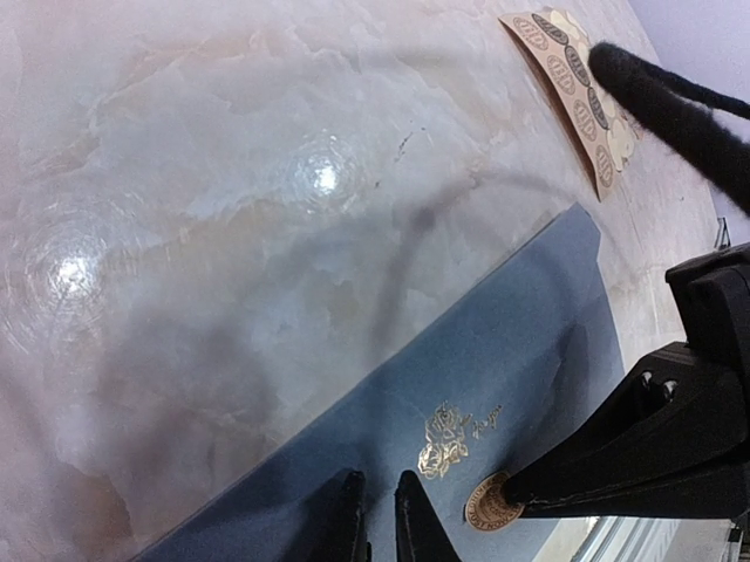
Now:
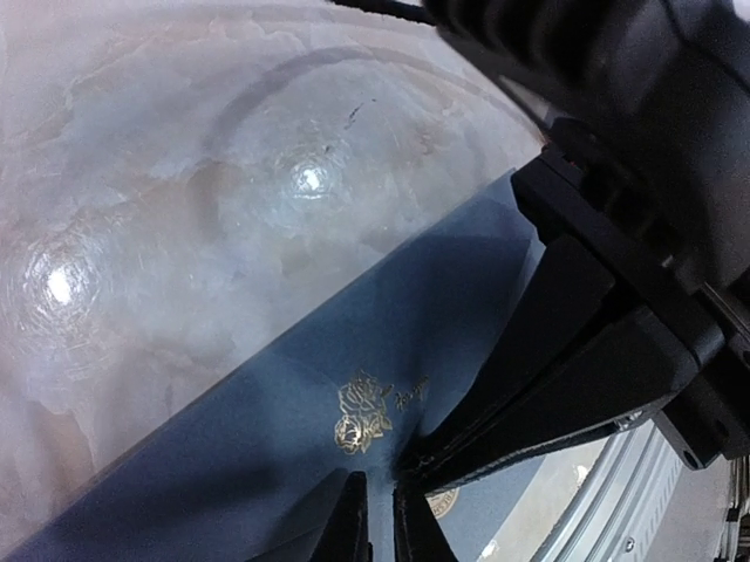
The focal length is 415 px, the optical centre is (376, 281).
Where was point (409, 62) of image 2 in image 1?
[457, 86]
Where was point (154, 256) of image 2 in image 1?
[193, 307]
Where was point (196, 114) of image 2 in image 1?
[237, 143]
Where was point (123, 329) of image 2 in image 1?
[161, 387]
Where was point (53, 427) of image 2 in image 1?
[86, 489]
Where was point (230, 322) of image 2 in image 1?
[276, 377]
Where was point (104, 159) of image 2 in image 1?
[135, 194]
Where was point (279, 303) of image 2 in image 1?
[327, 356]
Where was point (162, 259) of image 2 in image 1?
[202, 310]
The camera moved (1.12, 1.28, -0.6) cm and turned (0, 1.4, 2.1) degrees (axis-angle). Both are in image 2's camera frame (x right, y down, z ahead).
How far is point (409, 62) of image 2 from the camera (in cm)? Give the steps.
Match in image 1: (457, 86)
Lens distortion: too large to triangulate
Depth by eye ≈ 15.2 cm
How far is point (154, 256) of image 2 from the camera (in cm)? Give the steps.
Match in image 1: (193, 307)
Lens distortion: too large to triangulate
Depth by eye ≈ 8.8 cm
